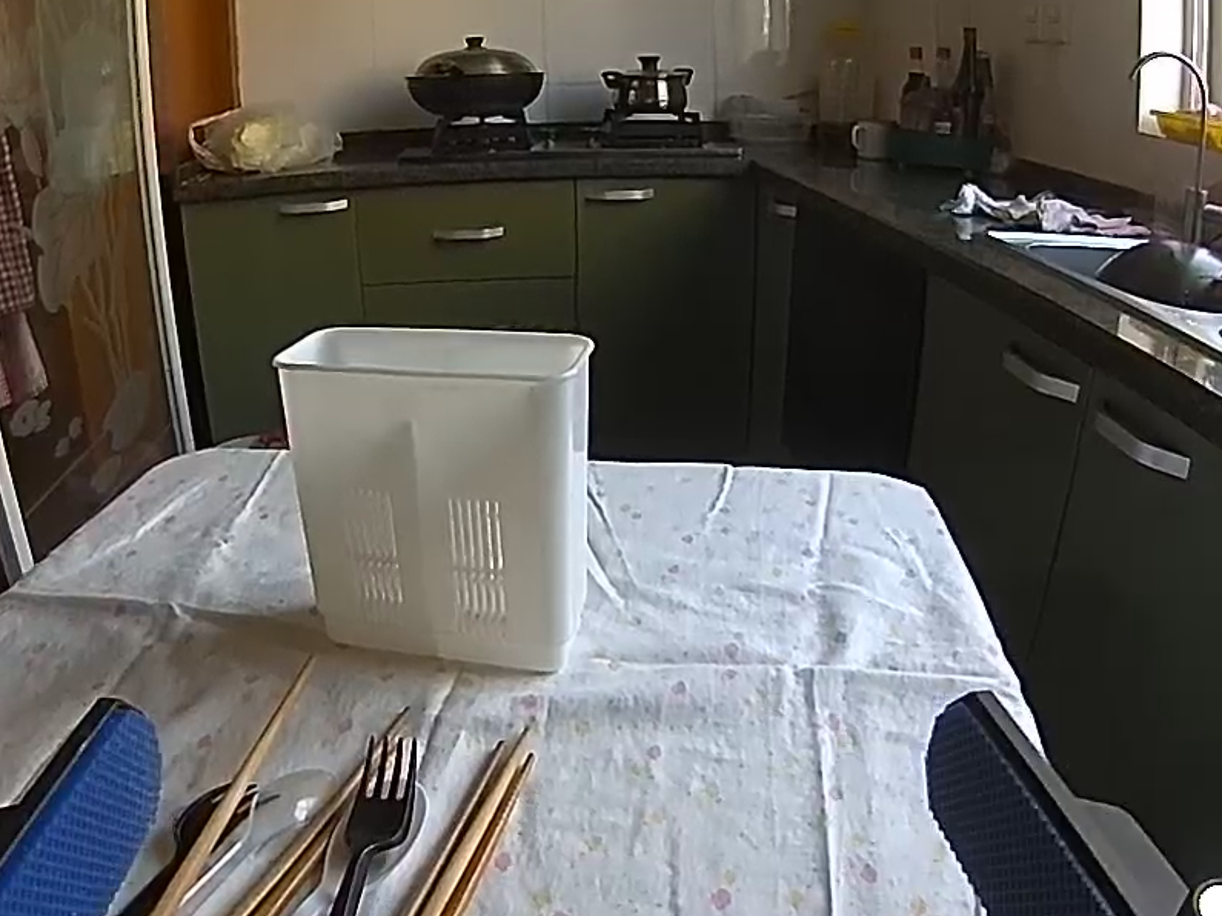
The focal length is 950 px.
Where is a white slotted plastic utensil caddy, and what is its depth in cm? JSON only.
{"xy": [441, 454], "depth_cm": 42.3}
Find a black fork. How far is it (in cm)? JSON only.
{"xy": [381, 815], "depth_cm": 35.5}
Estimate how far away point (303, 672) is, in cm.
46.3
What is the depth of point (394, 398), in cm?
41.7
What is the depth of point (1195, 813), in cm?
57.9
